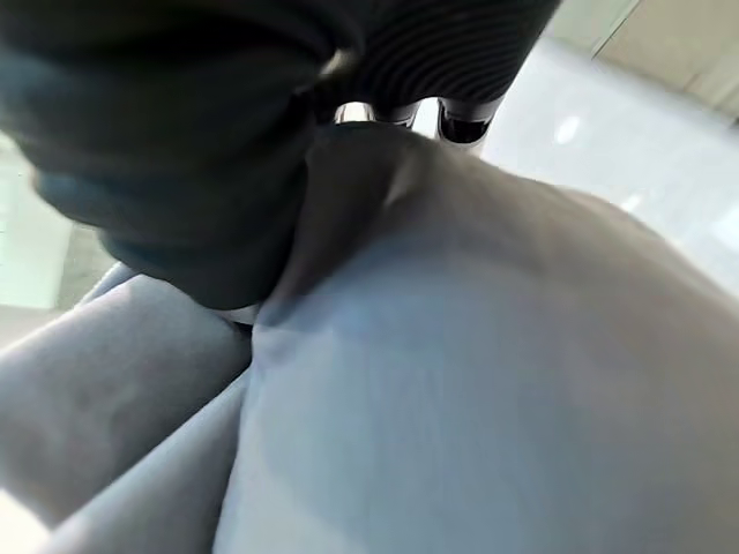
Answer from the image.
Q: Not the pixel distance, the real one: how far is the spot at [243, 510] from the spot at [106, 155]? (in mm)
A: It's about 83 millimeters.
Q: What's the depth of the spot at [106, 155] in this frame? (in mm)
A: It's about 66 millimeters away.
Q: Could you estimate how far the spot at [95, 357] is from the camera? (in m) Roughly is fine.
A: Roughly 0.11 meters from the viewpoint.
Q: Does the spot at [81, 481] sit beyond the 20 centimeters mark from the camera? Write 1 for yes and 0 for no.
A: 0
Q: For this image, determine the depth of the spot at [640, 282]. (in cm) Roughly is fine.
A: I'd estimate 11 centimeters.
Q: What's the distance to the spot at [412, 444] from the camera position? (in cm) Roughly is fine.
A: About 9 centimeters from the camera.
